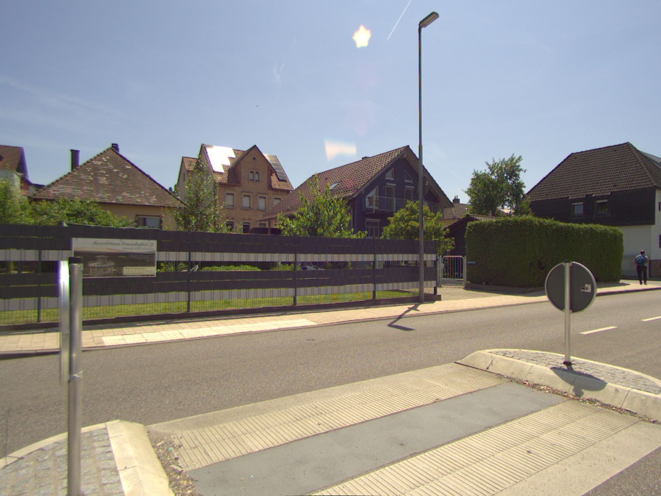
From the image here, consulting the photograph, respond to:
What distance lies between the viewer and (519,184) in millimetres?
27161

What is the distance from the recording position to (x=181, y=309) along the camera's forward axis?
331 inches

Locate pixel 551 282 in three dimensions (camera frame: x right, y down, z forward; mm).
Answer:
(2813, 418, 5121)

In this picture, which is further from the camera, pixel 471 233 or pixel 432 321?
pixel 471 233

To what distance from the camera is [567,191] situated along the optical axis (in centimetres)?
3638

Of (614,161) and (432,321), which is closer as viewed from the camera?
(432,321)

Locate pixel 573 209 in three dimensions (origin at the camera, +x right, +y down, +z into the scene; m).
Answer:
(23.06, -3.50, 38.21)

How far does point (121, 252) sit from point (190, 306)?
1.80 metres

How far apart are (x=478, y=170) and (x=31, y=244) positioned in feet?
85.4

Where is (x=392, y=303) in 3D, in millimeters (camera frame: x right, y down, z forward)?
(1674, 1438, 10929)

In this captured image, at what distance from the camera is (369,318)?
870cm

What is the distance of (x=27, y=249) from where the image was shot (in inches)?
276

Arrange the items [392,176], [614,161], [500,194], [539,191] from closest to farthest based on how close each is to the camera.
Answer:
[500,194] → [392,176] → [614,161] → [539,191]

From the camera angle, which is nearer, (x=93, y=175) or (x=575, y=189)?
(x=93, y=175)

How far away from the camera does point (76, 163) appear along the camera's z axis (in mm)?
27878

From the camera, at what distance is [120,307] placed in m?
8.41

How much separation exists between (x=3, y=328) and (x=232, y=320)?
12.0 ft

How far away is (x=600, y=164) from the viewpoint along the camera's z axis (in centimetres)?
3611

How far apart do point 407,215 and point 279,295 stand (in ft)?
39.5

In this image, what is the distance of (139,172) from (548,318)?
2897 cm

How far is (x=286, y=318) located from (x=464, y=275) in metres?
11.2

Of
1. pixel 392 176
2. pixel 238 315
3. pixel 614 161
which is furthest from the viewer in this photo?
pixel 614 161

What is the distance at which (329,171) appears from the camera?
117 ft
